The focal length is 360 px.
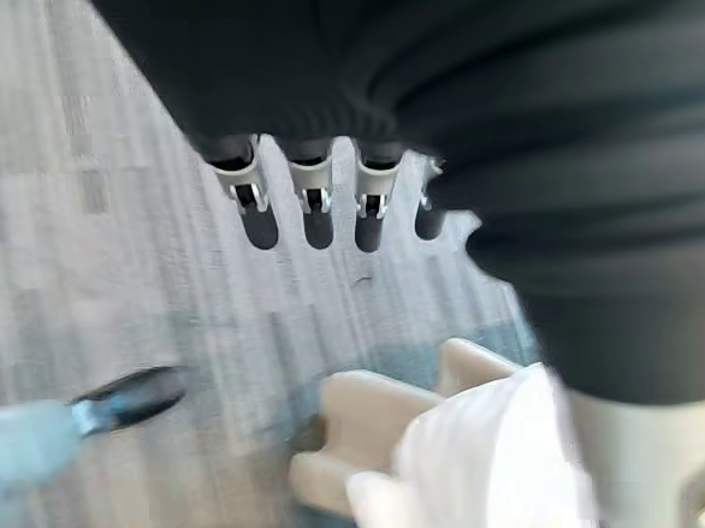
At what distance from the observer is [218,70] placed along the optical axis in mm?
73

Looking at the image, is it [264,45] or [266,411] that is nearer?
[264,45]

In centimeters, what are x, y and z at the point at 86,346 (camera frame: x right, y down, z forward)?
(-38.1, 11.9, 51.7)

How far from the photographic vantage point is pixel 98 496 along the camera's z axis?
19.29 inches

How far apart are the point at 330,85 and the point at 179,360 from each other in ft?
1.906

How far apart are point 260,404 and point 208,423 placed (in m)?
0.081

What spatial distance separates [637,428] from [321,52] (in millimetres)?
90

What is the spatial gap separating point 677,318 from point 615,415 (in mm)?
24

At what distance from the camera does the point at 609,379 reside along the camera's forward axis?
0.066 metres

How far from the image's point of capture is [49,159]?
1.751 feet

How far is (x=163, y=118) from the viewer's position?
0.593m

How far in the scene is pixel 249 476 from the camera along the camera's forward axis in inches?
22.15

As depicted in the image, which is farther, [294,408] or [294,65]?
[294,408]

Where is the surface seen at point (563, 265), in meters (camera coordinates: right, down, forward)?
(0.034, 0.000, 0.059)

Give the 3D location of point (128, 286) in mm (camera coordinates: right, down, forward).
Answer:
(-337, 35, 547)

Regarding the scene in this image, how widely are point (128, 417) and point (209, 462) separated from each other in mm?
144

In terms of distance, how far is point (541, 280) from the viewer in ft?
0.206

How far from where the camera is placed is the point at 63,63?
554 millimetres

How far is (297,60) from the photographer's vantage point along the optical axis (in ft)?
0.223

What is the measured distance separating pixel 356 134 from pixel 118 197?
0.593 metres

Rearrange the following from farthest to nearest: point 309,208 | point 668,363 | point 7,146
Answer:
1. point 7,146
2. point 309,208
3. point 668,363

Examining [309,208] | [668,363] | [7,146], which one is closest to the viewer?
[668,363]
